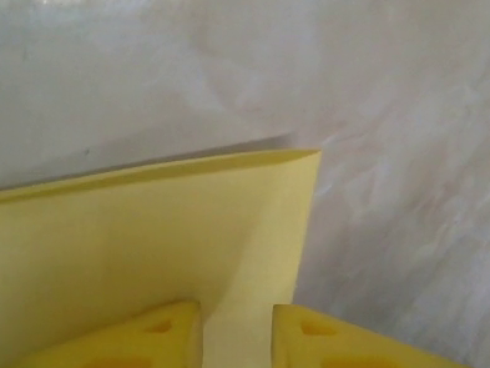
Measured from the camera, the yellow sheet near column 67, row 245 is 0.08 m away.
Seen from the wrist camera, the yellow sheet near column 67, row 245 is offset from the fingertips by 0.03 m to the left.
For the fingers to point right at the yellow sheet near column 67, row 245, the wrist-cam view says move up.
